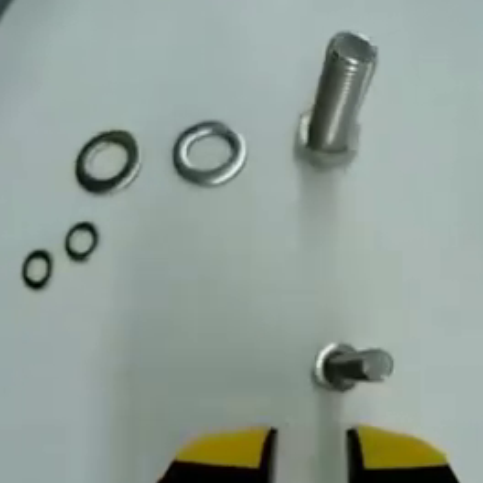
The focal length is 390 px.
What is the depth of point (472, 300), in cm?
17.2
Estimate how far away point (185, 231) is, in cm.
16.5
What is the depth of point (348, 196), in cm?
17.9
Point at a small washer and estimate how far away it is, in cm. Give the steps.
Pixel: (218, 176)
Edges: (174, 153), (246, 153)
Apparent size = 246 - 174 = 72 px
Real size ≈ 3.5 cm
Distance from the camera = focal length · real size / apparent size = 390 · 3.5 / 72 = 19.0 cm
